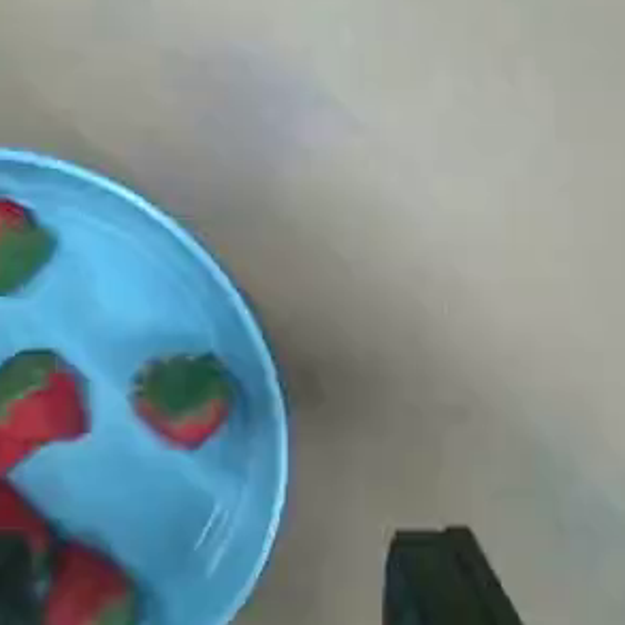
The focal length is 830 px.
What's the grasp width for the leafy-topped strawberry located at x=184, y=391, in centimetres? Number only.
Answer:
3.1
